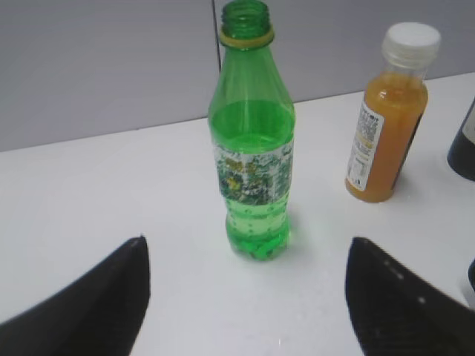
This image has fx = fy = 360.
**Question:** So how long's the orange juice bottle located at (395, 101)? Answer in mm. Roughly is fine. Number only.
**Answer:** 172

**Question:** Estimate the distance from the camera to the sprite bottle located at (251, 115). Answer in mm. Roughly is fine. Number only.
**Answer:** 229

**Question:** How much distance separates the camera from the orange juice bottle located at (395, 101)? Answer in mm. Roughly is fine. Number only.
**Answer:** 291

